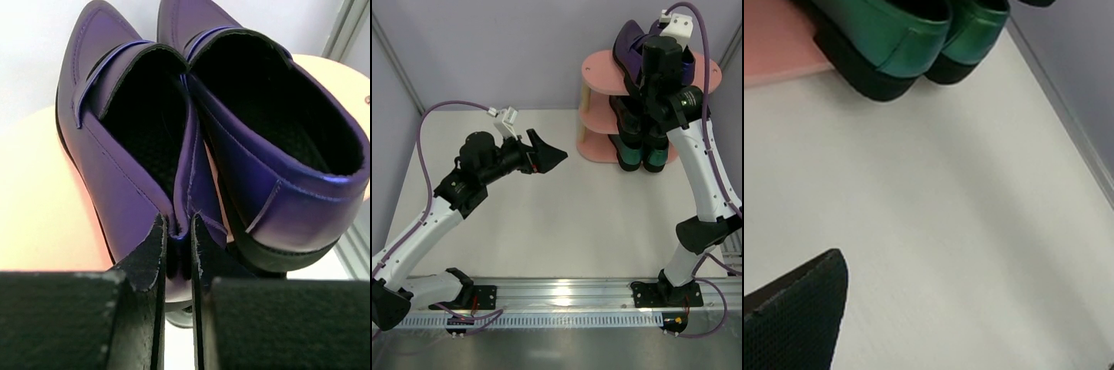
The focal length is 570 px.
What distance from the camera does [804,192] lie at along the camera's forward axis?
0.502 m

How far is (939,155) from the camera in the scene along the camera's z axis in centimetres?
60.2

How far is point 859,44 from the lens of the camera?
0.510m

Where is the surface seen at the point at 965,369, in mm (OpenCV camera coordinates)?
(34, 168, 518)

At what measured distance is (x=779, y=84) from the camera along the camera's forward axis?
0.531 m

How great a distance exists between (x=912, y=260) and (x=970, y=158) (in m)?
0.148

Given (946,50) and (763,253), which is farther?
(946,50)

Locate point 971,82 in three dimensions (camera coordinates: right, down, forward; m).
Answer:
(0.052, -0.120, 0.674)

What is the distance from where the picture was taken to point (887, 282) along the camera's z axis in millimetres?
511

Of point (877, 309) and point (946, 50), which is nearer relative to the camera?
point (877, 309)

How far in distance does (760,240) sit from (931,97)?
0.818 feet

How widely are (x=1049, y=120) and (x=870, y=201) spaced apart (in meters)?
0.304

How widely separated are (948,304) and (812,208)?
0.494 feet

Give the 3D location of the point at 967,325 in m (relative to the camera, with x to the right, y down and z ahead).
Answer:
(0.037, 0.133, 0.537)

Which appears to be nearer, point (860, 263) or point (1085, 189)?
point (860, 263)

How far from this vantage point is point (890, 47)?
495 mm

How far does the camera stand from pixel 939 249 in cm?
55.5

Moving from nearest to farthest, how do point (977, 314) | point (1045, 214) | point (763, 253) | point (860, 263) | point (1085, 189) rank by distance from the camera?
1. point (763, 253)
2. point (860, 263)
3. point (977, 314)
4. point (1045, 214)
5. point (1085, 189)

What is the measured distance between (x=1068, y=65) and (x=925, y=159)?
347mm

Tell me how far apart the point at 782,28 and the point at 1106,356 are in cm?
47.7

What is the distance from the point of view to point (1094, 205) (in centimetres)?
71.6

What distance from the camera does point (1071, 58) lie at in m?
0.814

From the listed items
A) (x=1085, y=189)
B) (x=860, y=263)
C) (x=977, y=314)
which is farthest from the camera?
(x=1085, y=189)
